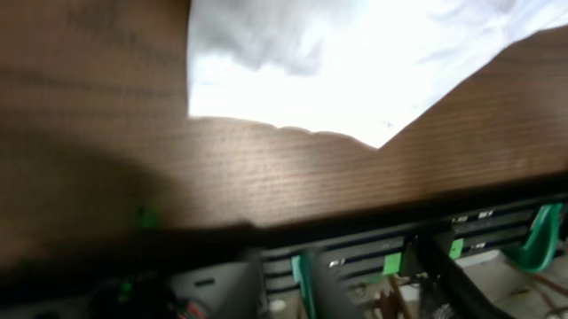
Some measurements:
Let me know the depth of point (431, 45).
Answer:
It's about 19.3 cm away.
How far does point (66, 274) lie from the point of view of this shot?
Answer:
It's roughly 22.4 cm from the lens.
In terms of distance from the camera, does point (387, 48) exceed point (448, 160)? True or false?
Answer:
False.
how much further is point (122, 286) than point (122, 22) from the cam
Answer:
Just about 4.9 cm.
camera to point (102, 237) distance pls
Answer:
Approximately 21.5 cm.
